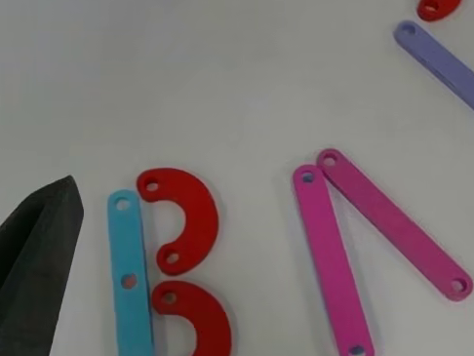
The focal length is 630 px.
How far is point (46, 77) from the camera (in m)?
0.447
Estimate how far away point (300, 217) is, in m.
0.399
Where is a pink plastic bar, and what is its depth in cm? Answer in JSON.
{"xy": [402, 232], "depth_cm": 38.8}
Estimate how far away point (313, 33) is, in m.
0.450
